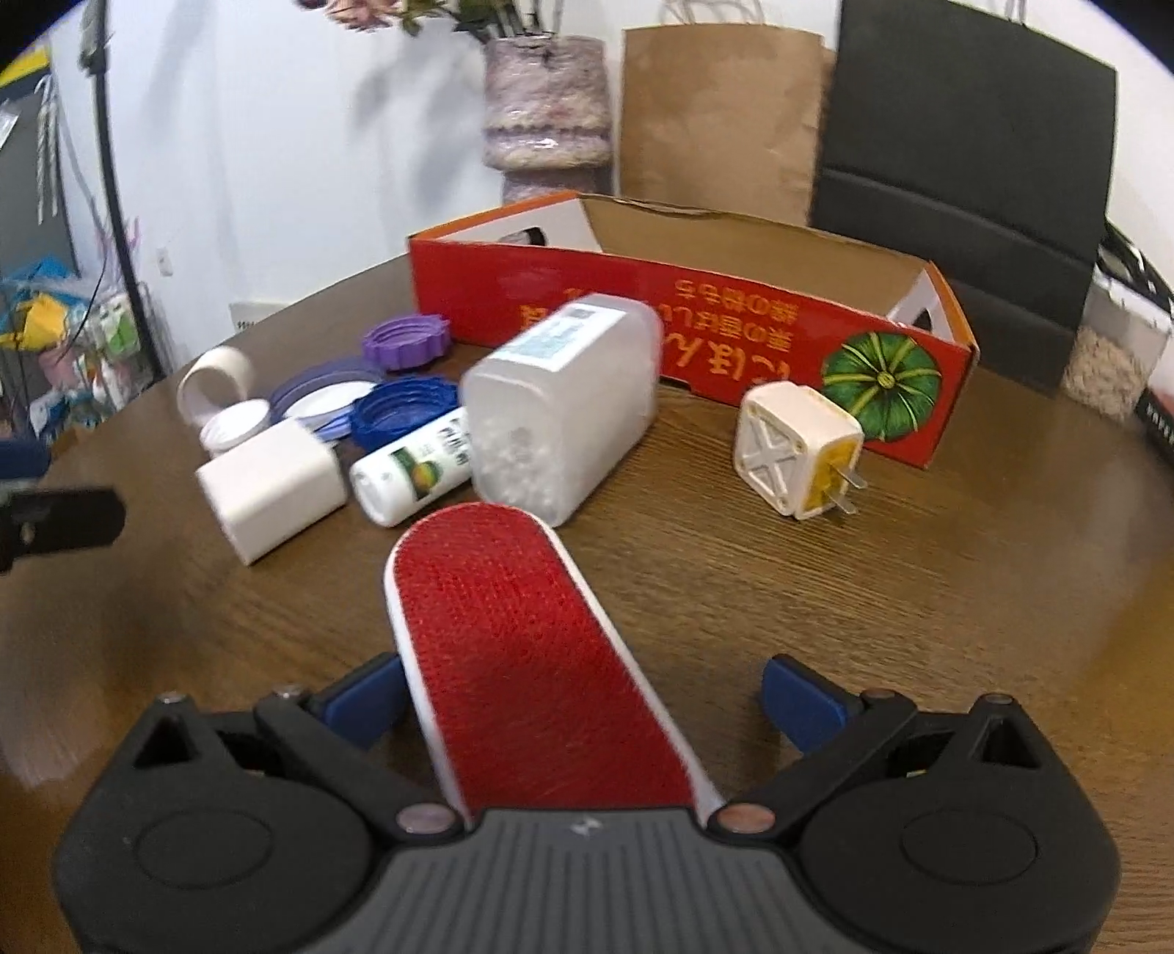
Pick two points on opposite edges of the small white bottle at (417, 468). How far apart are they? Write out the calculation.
True span ≈ 2.7 cm
Opposite edges: (401, 438), (435, 499)
Span in pixels = sqrt((435 - 401)^2 + (499 - 438)^2) = 70 px
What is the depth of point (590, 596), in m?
0.136
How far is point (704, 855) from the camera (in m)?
0.050
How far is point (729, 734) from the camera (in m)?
0.144
